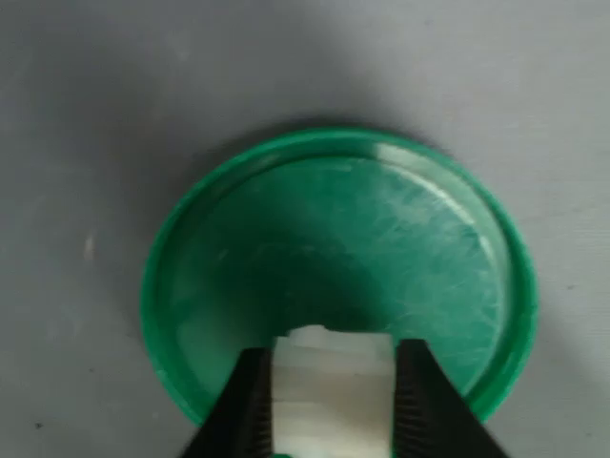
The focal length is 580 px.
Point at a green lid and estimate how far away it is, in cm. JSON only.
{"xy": [419, 249], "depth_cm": 13.2}
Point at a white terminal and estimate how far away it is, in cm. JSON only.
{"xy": [331, 396], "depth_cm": 11.3}
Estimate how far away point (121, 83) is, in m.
0.125
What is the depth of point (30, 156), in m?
0.132
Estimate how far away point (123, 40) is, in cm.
12.1
